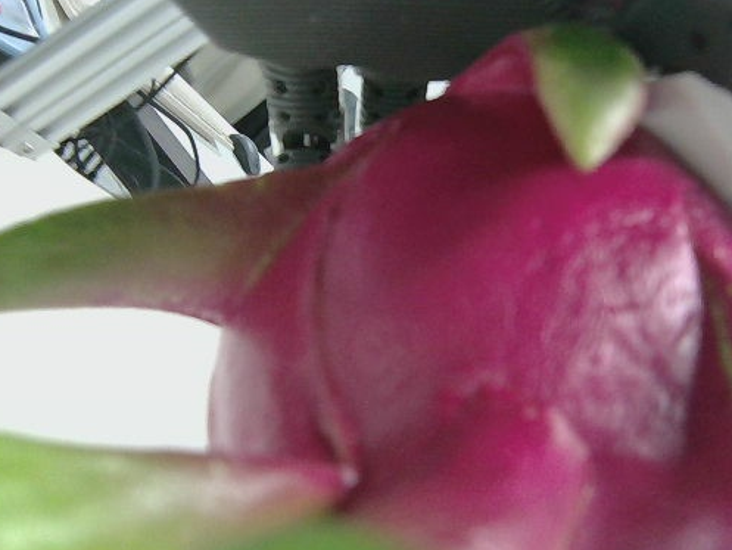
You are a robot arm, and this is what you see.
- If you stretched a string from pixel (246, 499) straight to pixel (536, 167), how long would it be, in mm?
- It comes to 50 mm.
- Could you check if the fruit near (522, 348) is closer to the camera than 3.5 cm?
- no
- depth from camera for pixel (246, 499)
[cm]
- Maybe 7.2 cm.
